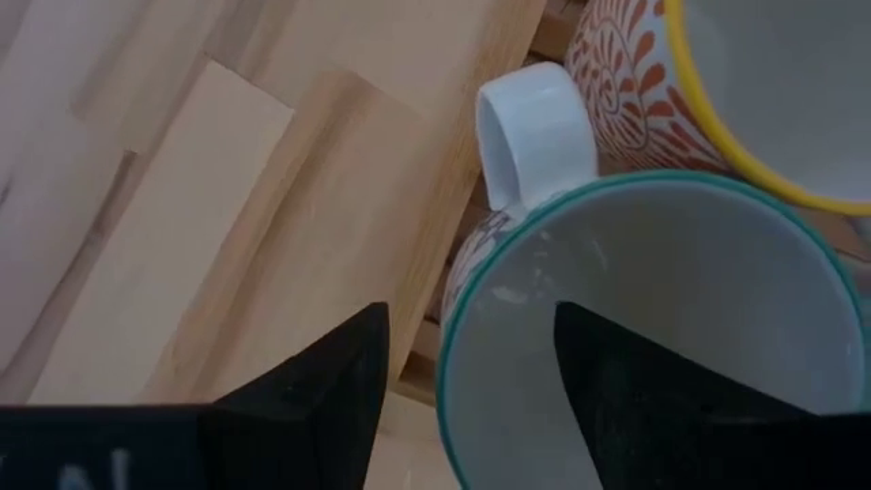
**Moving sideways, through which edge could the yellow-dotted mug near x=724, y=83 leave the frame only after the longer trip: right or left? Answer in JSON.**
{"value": "left"}

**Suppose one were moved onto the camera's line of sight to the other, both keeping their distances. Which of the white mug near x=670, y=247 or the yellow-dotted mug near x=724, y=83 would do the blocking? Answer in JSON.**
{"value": "the white mug"}

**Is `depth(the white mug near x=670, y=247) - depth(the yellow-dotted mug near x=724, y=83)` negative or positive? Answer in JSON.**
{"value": "negative"}

